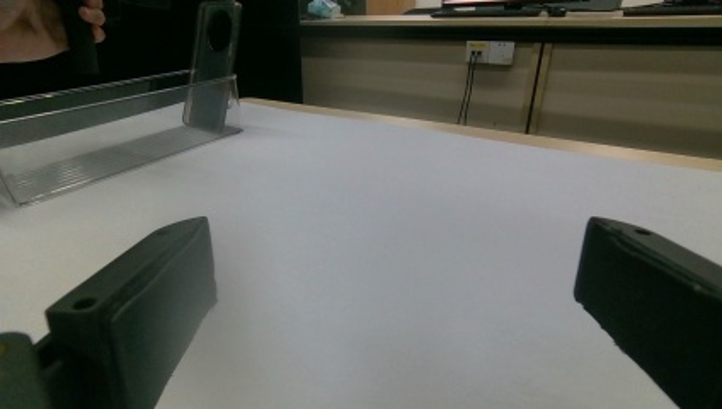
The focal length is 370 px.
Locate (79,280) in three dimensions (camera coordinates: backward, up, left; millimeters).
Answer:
(-240, -50, 184)

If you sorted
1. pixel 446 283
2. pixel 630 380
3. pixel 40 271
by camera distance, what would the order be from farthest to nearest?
1. pixel 40 271
2. pixel 446 283
3. pixel 630 380

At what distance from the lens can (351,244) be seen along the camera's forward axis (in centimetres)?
26.4

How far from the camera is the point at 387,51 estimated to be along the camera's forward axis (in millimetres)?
1576

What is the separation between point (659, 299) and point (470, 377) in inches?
4.66

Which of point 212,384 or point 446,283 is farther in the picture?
point 446,283

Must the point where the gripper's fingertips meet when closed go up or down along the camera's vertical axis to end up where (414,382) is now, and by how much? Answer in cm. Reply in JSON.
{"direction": "down", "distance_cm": 7.5}

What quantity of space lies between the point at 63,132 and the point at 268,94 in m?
1.185

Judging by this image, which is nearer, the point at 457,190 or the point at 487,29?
the point at 457,190

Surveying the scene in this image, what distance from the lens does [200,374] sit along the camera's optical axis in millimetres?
176

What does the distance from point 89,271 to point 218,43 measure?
333 millimetres

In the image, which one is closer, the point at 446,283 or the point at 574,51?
the point at 446,283

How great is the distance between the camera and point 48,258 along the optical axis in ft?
0.859

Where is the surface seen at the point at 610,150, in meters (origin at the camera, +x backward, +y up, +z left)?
(-0.446, 0.065, -0.303)

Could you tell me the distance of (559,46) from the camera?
4.304 feet

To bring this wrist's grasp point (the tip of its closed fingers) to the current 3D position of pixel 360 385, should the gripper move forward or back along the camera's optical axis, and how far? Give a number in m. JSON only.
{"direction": "forward", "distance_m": 0.056}

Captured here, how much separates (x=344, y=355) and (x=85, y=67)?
16.63 inches

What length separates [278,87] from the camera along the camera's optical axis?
1479 mm

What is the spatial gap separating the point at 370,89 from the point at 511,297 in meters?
1.584

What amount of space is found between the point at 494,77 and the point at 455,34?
0.234 meters

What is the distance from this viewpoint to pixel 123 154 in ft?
1.257

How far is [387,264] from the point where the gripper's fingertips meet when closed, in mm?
136

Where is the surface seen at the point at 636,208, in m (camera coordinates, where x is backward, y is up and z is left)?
(-0.289, -0.004, -0.217)

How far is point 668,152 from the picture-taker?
51.15 inches

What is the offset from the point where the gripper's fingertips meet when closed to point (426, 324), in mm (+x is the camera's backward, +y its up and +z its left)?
(-85, -58, -26)

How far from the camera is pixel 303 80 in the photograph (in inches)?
71.80

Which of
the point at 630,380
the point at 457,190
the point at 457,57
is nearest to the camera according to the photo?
the point at 630,380
